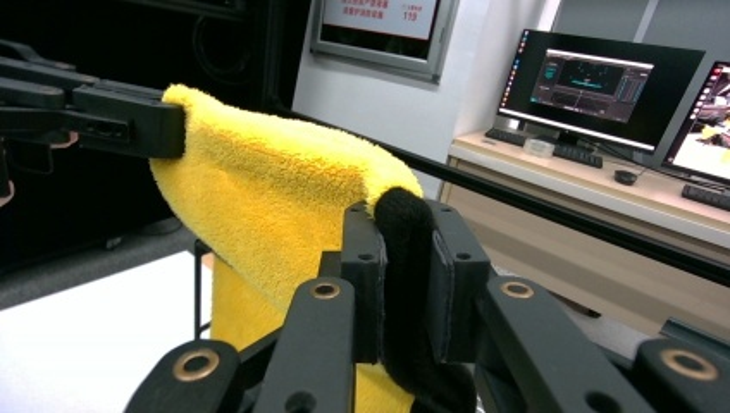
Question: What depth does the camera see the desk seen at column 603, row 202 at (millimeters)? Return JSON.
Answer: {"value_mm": 1111}

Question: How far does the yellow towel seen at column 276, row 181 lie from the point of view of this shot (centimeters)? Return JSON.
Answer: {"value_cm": 14.8}

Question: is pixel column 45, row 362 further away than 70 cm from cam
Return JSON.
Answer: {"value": false}

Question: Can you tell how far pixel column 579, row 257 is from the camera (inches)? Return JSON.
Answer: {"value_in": 48.8}

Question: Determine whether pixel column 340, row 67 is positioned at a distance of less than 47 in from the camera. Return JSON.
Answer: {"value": false}

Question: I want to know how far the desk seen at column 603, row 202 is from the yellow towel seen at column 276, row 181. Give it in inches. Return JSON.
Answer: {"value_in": 48.1}

